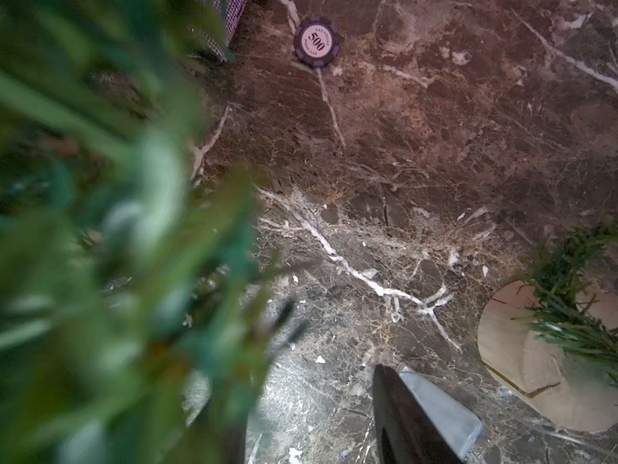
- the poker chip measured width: 0.04 m
